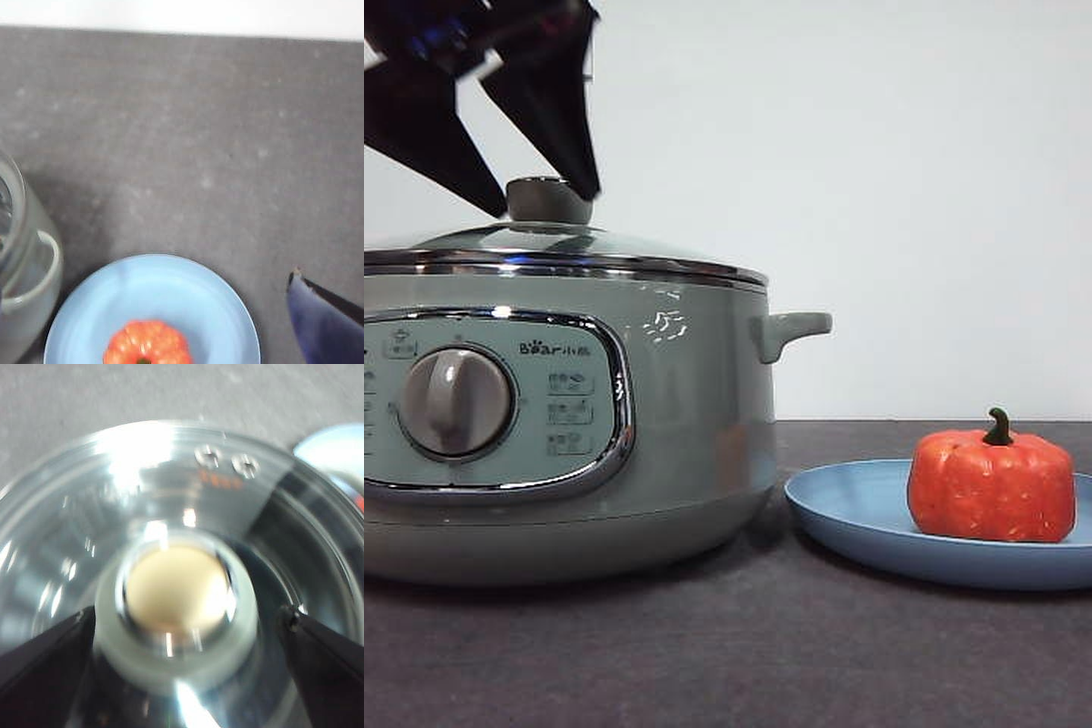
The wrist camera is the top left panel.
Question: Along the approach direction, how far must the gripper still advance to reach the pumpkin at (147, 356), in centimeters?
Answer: 16.1 centimeters

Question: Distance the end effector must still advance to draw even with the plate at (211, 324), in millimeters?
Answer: 222 millimeters

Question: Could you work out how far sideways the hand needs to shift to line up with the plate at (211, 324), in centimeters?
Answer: right by 6.6 centimeters

